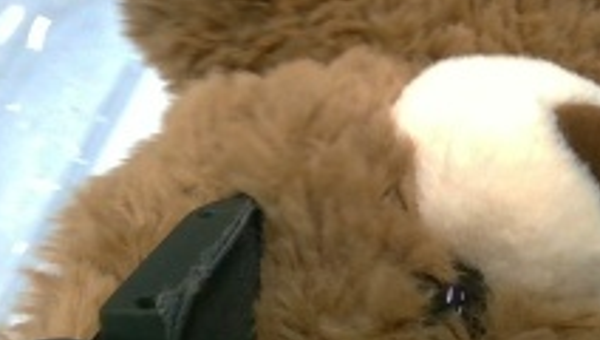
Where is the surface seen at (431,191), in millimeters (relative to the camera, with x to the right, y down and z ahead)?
(20, 3, 92)

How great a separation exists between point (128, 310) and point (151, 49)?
0.396 ft

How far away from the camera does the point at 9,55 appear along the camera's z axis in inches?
12.65

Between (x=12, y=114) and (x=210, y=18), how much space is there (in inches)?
6.45

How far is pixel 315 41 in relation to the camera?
164 mm

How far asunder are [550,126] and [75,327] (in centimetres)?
7.5

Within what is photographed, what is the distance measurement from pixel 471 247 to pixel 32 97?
259 mm

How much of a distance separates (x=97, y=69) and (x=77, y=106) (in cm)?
2.0

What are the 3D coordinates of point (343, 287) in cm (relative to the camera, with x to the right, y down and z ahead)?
(0.7, 1.8, 9.2)

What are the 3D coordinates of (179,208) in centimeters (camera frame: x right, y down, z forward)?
(-1.9, 0.6, 10.4)

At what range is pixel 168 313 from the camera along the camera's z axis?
6.8 centimetres

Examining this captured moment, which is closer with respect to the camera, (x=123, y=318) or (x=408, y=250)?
(x=123, y=318)

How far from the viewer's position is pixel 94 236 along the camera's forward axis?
0.106 meters

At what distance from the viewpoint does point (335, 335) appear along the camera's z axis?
90 millimetres

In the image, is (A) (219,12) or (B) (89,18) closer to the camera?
(A) (219,12)

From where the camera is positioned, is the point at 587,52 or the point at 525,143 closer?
the point at 525,143

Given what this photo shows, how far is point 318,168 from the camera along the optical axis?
9.9 cm

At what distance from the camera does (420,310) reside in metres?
0.089

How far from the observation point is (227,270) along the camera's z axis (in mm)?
83

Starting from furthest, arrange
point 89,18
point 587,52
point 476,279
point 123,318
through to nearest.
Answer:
point 89,18
point 587,52
point 476,279
point 123,318

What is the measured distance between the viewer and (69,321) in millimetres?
95

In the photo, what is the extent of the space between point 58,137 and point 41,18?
0.262 ft

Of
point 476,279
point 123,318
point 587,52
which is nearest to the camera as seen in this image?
point 123,318
